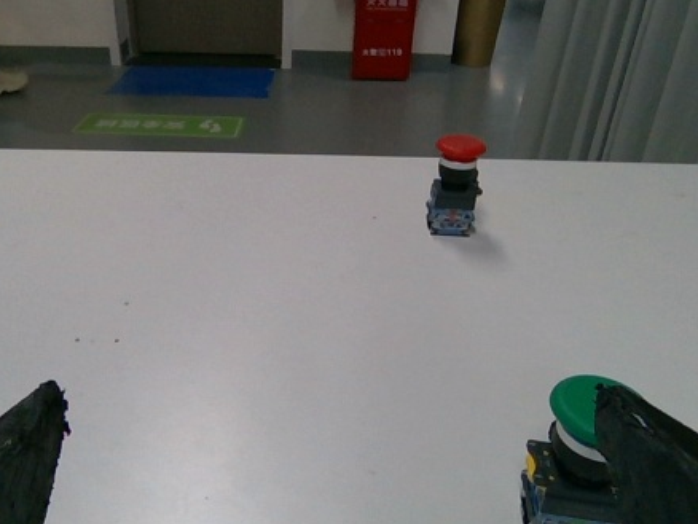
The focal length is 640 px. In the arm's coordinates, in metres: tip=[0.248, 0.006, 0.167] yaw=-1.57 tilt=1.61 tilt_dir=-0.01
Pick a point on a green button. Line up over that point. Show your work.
Green button: pixel (577, 469)
Going straight down, the gripper lands: below the image
Gap right in the image ≈ 0.109 m
Gap up in the image ≈ 0.101 m
Image right, in the arm's axes = (cos(yaw), sin(yaw)) = (cos(-1.57), sin(-1.57)) = (0.001, -1.000)
Image up, in the arm's axes = (-sin(yaw), cos(yaw)) = (1.000, 0.001)
Move = gap right × image right + gap up × image up = 0.109 × (0.001, -1.000) + 0.101 × (1.000, 0.001) = (0.101, -0.109) m
Goal = tip + move = (0.248, 0.006) + (0.101, -0.109) = (0.349, -0.103) m
Distance to move = √(0.101² + (-0.109)²) = 0.149 m
Already lined up (within 0.02 m)? 0.149 ≥ 0.02, so no
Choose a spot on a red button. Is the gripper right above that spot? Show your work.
Red button: pixel (456, 180)
Going straight down, the gripper lands: below the image
Gap right in the image ≈ 0.135 m
Gap up in the image ≈ 0.383 m
Image right, in the arm's axes = (cos(yaw), sin(yaw)) = (cos(-1.57), sin(-1.57)) = (0.001, -1.000)
Image up, in the arm's axes = (-sin(yaw), cos(yaw)) = (1.000, 0.001)
Move = gap right × image right + gap up × image up = 0.135 × (0.001, -1.000) + 0.383 × (1.000, 0.001) = (0.383, -0.135) m
Goal = tip + move = (0.248, 0.006) + (0.383, -0.135) = (0.631, -0.129) m
Distance to move = √(0.383² + (-0.135)²) = 0.406 m
Lined up (within 0.02 m)? 0.406 ≥ 0.02, so no
